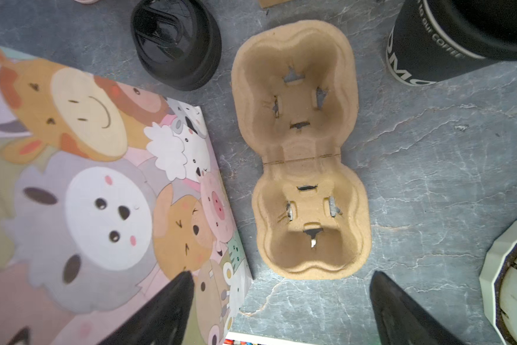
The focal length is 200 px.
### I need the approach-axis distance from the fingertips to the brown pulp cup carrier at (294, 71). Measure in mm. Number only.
161

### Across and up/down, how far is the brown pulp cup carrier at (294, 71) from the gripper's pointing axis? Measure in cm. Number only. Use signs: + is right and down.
1.3, -8.3

